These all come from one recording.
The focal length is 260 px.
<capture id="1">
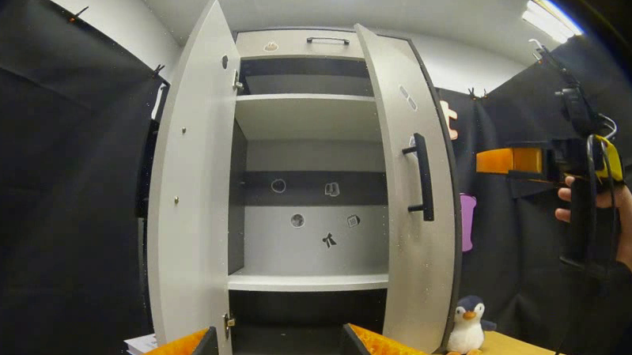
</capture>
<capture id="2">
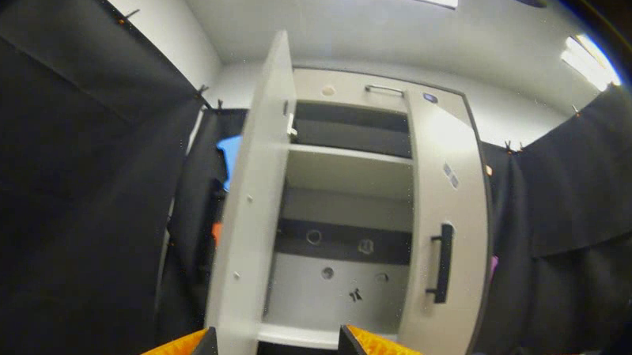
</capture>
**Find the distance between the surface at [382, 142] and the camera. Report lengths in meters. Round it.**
Approximately 0.72m

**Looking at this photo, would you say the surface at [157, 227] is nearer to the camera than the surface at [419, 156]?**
No

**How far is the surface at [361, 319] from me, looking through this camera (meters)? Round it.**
Approximately 0.59m

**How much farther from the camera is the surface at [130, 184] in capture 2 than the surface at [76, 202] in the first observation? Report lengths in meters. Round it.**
0.18m

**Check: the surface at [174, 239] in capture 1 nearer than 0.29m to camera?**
Yes

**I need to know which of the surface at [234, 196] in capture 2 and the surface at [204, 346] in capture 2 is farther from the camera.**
The surface at [234, 196] in capture 2

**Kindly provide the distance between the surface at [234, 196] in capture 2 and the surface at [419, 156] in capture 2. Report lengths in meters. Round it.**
Approximately 0.37m

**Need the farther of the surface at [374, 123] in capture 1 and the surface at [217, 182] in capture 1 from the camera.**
The surface at [374, 123] in capture 1

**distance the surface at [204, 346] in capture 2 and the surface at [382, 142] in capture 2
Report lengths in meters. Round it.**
Approximately 0.70m

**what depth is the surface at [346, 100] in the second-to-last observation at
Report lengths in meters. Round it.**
Approximately 0.54m

